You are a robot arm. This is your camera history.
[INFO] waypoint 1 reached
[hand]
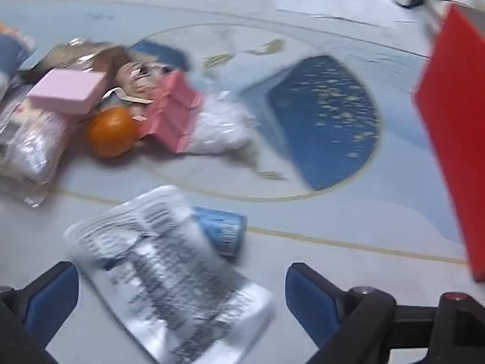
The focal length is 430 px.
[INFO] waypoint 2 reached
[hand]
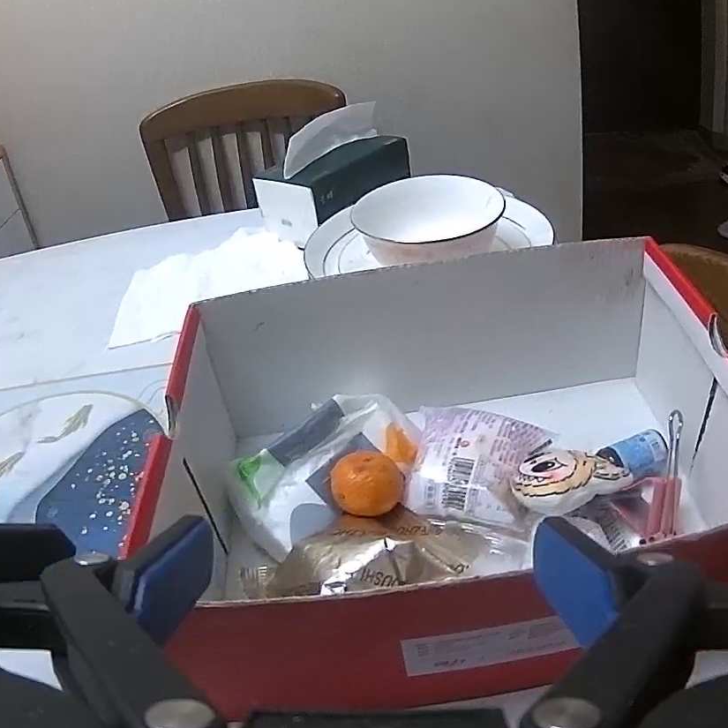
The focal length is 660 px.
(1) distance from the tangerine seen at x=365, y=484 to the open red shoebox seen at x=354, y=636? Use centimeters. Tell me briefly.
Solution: approx 10.9 cm
